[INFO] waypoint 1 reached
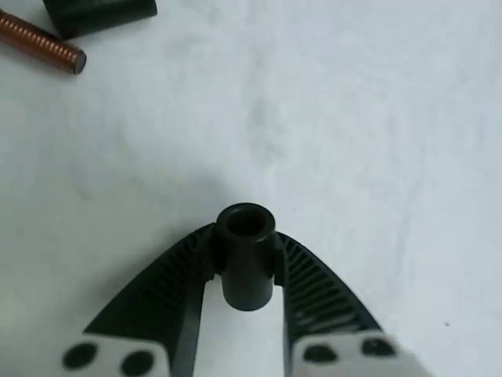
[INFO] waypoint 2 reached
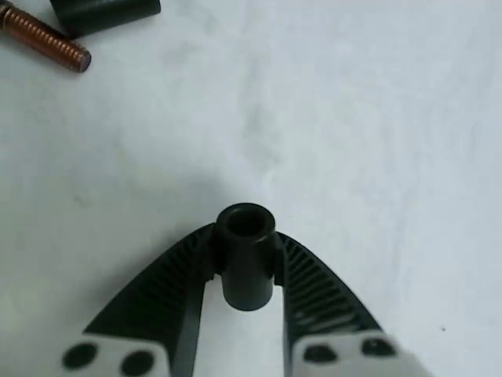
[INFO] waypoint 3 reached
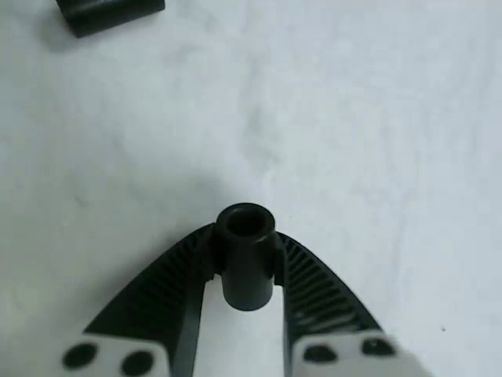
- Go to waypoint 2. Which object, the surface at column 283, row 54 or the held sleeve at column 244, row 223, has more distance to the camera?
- the surface at column 283, row 54
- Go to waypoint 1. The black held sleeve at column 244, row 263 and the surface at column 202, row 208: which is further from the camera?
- the surface at column 202, row 208
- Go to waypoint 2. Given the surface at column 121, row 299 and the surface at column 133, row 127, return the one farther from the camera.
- the surface at column 133, row 127
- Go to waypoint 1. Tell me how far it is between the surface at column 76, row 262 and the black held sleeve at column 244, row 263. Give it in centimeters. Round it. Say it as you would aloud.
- six centimetres
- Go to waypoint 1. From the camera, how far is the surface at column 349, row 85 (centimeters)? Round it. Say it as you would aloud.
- fifteen centimetres
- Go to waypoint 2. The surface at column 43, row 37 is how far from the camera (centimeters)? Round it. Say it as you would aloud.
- twelve centimetres
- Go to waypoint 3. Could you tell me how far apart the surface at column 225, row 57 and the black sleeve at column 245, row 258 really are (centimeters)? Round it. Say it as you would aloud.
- eight centimetres
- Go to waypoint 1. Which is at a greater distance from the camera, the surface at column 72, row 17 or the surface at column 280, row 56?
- the surface at column 280, row 56
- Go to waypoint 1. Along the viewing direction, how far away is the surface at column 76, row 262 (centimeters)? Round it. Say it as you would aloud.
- twelve centimetres
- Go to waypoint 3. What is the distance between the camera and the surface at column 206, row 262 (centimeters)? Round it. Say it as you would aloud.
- eleven centimetres
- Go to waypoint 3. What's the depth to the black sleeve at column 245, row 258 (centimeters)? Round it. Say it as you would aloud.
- eleven centimetres
